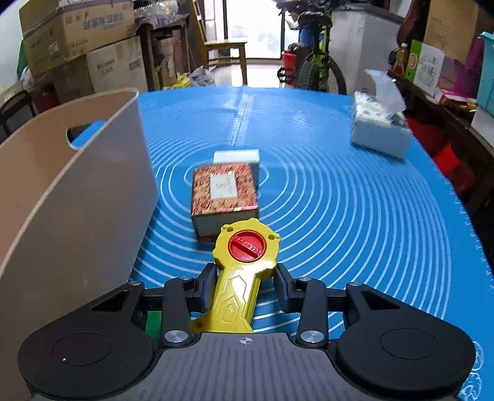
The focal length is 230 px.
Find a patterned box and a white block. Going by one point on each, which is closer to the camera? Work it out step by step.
Patterned box: pixel (223, 190), depth ≈ 19.1 cm
White block: pixel (249, 156), depth ≈ 22.5 cm
Comparison: 19.1 < 22.5
Closer to the camera: patterned box
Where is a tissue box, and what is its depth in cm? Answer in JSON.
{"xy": [376, 131], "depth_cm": 27.6}
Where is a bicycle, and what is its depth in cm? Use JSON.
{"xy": [309, 78], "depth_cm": 52.1}
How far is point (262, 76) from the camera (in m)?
2.069
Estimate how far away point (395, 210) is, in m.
0.219
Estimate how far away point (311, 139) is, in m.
0.314
